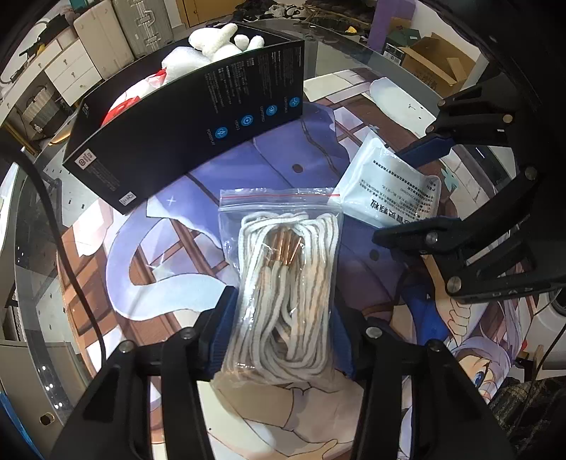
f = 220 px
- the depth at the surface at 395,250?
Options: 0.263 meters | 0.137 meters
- 0.137 meters
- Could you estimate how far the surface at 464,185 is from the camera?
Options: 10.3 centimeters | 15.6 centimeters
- 15.6 centimeters
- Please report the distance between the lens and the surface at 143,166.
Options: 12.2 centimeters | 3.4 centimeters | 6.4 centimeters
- 12.2 centimeters
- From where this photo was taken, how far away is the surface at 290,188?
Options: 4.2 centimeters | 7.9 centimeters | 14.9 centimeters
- 14.9 centimeters
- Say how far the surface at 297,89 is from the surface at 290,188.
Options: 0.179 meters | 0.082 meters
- 0.082 meters
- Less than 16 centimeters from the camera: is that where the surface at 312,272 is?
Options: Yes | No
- Yes
